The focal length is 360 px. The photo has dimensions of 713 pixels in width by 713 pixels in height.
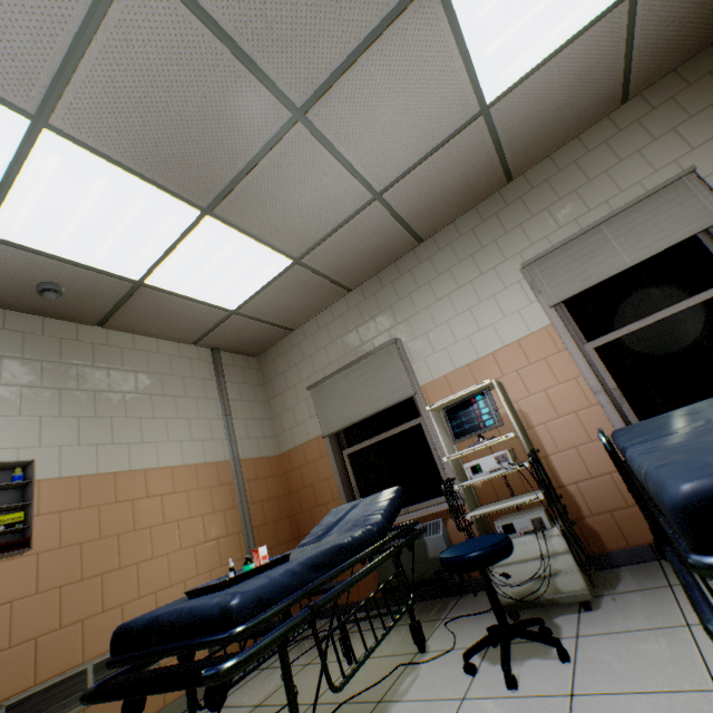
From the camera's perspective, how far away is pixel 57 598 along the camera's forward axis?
243cm

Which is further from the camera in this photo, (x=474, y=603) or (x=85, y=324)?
(x=85, y=324)

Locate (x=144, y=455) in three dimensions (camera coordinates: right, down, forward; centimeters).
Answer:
(-197, 92, 331)

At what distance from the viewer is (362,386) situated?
399 centimetres

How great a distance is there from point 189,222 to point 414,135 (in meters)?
1.84

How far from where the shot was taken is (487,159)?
3.13m

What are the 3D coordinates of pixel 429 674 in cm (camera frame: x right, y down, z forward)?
(42, 181, 203)

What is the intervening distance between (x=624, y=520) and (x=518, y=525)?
0.92 metres

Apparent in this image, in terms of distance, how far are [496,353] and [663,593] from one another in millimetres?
1939

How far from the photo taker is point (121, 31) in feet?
5.56

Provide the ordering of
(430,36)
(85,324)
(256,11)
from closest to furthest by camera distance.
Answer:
1. (256,11)
2. (430,36)
3. (85,324)

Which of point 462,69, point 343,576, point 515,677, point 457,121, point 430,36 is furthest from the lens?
point 343,576

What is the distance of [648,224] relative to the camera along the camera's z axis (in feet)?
9.09

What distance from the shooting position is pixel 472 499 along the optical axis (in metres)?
2.84

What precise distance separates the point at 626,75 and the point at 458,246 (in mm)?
1758

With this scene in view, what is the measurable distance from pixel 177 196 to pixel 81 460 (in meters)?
2.24

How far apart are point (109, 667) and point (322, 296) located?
3.49 metres

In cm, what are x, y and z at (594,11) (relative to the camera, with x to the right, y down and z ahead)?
(152, -221, 228)

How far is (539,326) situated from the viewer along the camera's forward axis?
315 centimetres

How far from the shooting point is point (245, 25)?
5.95ft

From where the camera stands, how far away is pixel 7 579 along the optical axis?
229cm

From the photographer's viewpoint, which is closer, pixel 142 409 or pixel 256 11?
pixel 256 11

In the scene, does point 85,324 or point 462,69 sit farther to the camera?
point 85,324
